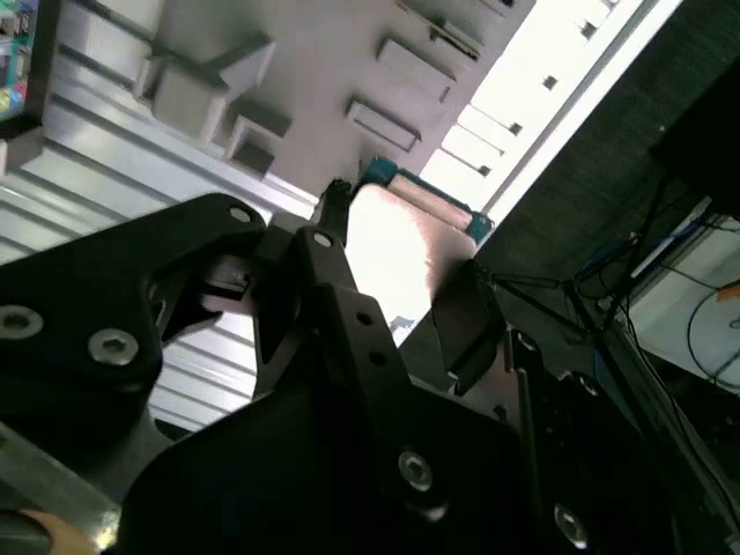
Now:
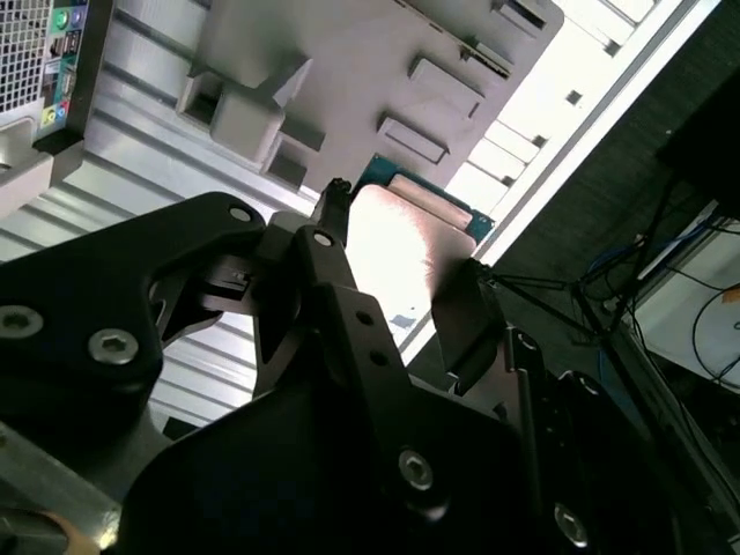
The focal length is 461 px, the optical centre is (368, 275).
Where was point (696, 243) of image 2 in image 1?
[690, 240]
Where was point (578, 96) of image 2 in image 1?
[554, 81]
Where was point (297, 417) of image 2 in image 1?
on the gripper
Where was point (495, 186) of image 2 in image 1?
[471, 176]
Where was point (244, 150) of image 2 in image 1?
[190, 129]
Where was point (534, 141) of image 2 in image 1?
[511, 128]
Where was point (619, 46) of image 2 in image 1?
[595, 29]
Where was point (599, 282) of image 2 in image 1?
[593, 281]
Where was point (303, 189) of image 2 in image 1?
[270, 177]
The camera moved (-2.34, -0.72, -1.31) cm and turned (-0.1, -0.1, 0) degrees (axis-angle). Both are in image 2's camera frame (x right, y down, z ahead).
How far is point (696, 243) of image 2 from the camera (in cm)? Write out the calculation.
Same point in image 1: (690, 240)
Lens distortion: small
With the camera's turn undone = (690, 240) rotated by (0.1, 0.1, 0) degrees = (691, 239)
Parallax in x = 691 - 696 = -5 px, too small to triangulate
Depth by eye ~ 118.7 cm
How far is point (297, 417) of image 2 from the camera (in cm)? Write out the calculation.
Same point in image 1: it moves with the camera, so can't triangulate
Depth by eye ~ 7.0 cm
